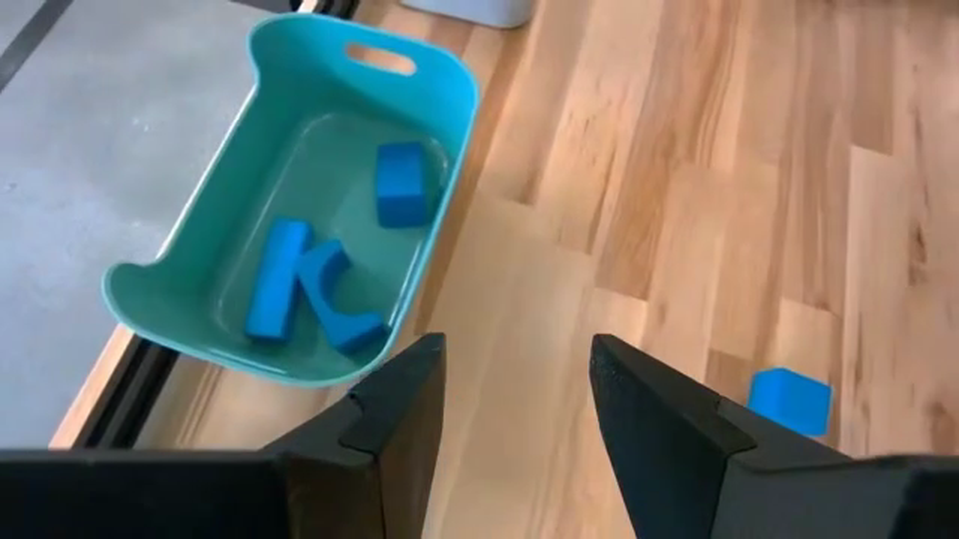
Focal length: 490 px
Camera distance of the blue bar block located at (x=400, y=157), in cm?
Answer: I'd say 32.4 cm.
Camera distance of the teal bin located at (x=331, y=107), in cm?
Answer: I'd say 34.2 cm.
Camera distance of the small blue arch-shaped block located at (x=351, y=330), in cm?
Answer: I'd say 27.2 cm.
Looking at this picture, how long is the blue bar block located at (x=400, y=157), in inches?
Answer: 2.3 in end to end.
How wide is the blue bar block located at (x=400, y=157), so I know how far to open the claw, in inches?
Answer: Approximately 1.2 in.
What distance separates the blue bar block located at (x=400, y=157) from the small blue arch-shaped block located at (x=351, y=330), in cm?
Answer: Somewhere around 12.2 cm.
